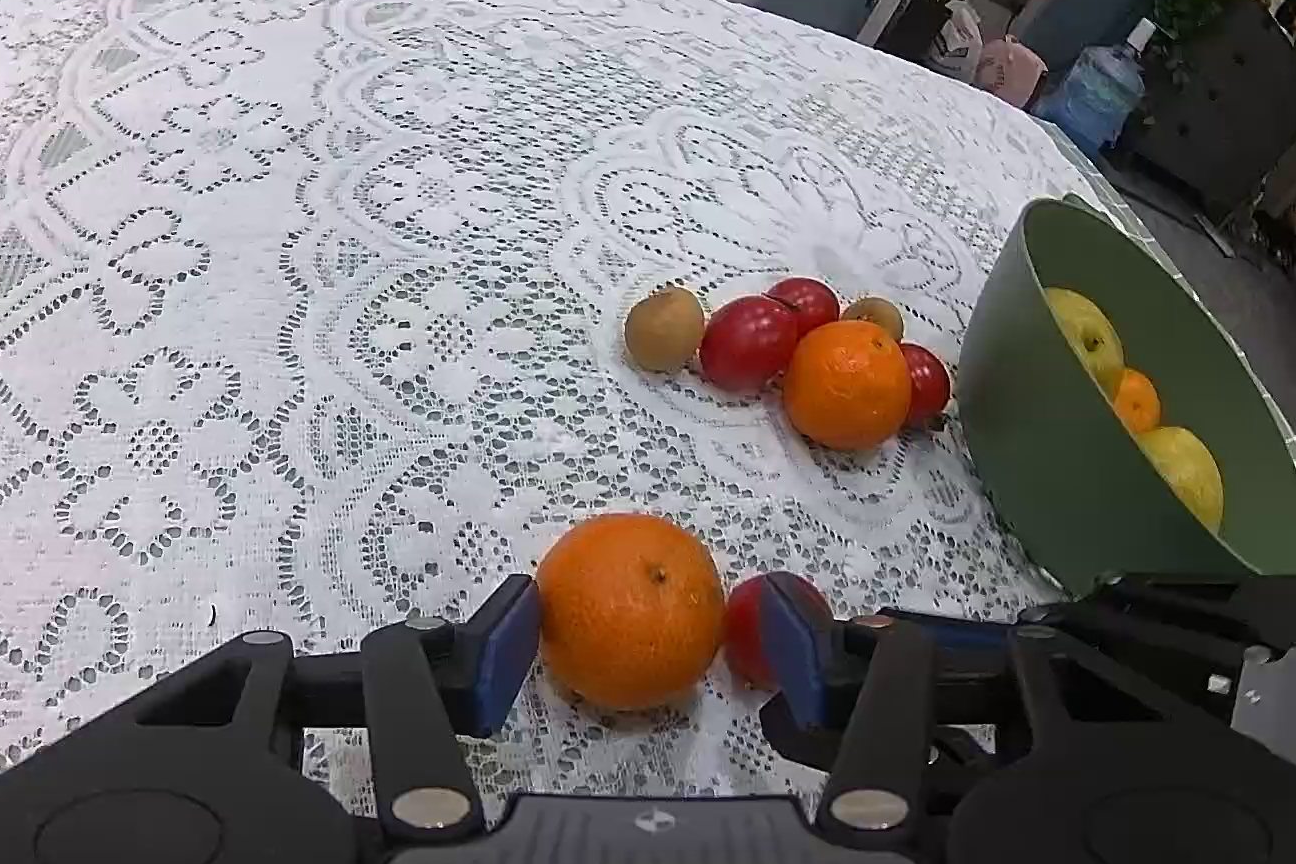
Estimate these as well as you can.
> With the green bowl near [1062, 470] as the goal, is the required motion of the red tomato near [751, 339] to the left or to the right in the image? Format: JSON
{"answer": "right"}
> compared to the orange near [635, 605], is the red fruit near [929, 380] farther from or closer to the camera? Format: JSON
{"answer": "farther"}
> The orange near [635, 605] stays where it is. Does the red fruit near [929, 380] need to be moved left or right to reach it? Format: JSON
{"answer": "left"}
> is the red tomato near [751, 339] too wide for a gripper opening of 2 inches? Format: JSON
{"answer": false}
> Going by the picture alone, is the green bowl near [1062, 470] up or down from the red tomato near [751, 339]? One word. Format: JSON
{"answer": "down"}
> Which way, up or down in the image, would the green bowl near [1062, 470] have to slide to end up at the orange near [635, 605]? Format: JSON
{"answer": "down"}
